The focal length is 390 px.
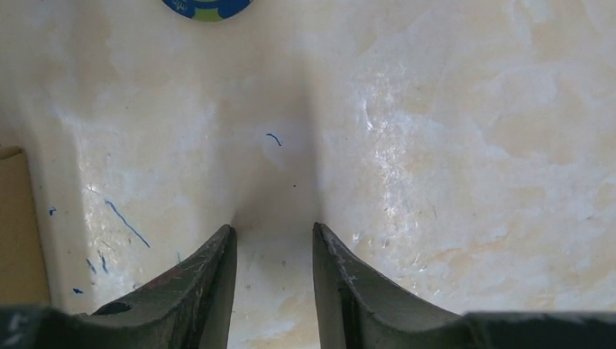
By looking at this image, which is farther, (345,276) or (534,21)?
(534,21)

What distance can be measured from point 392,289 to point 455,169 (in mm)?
74

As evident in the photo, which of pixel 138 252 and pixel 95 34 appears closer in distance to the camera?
pixel 95 34

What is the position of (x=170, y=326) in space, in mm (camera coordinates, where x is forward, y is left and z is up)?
(60, 22, -24)

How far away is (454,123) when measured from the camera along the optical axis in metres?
0.142

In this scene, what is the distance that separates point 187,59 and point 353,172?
0.233 ft

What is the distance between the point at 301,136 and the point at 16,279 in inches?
4.51

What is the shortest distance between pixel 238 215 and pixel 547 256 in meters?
0.123

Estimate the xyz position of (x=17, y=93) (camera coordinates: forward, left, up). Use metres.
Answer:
(0.131, 0.103, 0.029)

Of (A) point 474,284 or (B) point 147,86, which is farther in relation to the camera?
(A) point 474,284

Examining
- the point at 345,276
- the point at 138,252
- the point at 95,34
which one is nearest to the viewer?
the point at 345,276

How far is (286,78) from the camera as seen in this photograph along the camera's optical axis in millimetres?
135

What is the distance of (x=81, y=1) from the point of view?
0.409 ft

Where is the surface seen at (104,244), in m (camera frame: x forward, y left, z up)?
(0.149, 0.081, -0.028)

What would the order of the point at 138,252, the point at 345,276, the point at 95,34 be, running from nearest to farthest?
1. the point at 345,276
2. the point at 95,34
3. the point at 138,252

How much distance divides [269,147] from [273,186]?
15 mm

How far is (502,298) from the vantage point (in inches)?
6.42

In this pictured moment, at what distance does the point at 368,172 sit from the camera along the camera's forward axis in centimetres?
14.6

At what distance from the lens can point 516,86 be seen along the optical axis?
13.9cm

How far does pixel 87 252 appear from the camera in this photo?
0.490 feet

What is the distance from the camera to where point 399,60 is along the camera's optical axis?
0.135 meters

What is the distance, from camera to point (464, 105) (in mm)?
140

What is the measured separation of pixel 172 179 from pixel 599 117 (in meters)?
0.156
